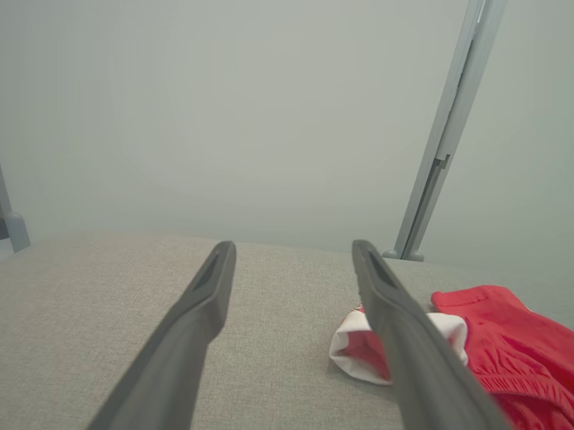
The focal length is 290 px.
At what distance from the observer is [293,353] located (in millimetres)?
255

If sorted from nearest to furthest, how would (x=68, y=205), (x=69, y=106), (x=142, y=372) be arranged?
1. (x=142, y=372)
2. (x=69, y=106)
3. (x=68, y=205)

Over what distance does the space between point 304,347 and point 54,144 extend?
2.346 ft

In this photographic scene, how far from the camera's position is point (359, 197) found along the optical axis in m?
0.712

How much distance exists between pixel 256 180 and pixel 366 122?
277 mm

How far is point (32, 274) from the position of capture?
1.107ft

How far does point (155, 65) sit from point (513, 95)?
75.5 centimetres

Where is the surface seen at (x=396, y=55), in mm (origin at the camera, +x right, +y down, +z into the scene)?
(220, -323, 596)

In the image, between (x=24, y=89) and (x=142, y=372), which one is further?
(x=24, y=89)

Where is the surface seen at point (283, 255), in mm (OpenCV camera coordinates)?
(-6, 61, 435)

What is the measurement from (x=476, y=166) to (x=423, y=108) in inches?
7.85

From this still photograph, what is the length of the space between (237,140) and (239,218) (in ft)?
0.611

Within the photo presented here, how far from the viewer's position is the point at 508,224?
73.4 centimetres

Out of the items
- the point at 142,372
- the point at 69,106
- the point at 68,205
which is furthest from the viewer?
the point at 68,205

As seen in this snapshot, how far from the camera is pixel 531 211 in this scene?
28.22 inches

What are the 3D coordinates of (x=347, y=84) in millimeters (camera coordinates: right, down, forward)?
(126, -270, 617)

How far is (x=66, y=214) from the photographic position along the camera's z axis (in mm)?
726

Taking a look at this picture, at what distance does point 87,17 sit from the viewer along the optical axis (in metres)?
0.567

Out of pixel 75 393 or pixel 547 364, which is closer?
pixel 75 393

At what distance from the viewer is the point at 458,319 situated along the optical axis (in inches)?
8.35

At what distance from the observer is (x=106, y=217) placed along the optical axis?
72.7 centimetres

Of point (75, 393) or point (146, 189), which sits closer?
point (75, 393)

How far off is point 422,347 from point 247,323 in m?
0.244
